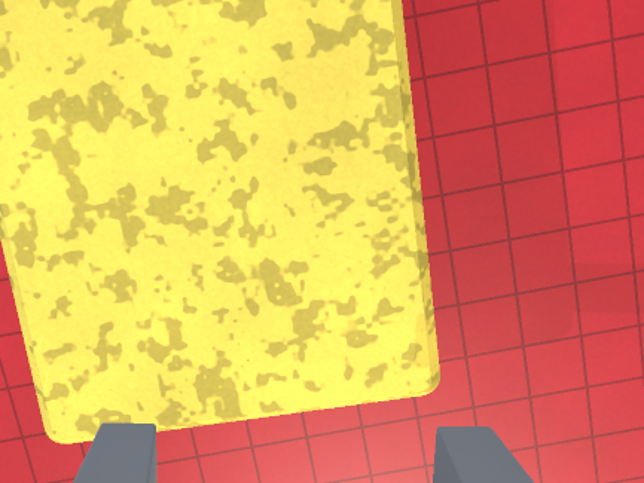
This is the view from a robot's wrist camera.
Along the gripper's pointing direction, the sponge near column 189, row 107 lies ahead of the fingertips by 4 cm.
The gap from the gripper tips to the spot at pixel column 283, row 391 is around 4 cm.
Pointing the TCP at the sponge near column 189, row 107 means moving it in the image up.
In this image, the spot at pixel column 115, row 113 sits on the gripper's left.
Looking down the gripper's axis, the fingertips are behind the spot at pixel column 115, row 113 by 4 cm.
